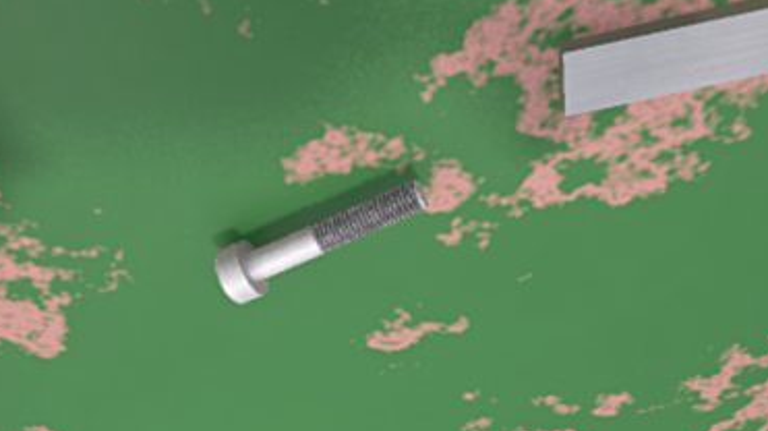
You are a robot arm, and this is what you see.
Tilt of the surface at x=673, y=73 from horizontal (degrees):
0 degrees
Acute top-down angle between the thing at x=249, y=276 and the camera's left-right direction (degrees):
26 degrees
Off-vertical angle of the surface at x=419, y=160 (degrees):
90 degrees
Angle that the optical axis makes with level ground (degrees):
44 degrees
